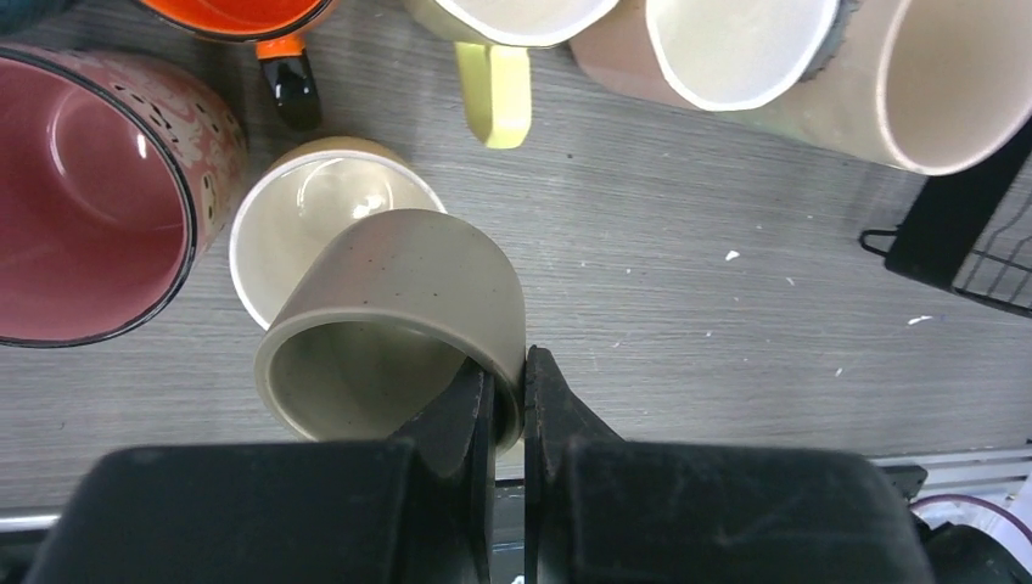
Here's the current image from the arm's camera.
The black handle at (289, 69), when compared with the ghost-print pink mug at (123, 149) in the photo, sits on the right.
For the cream mug at (338, 181) to get to the ghost-print pink mug at (123, 149), it must be dragged across the image to the left.
For the cream mug at (338, 181) versus the black handle at (289, 69) in the camera frame, the vertical direction is down.
the depth move for the black handle at (289, 69) to reach the cream mug at (338, 181), relative to the camera, is farther
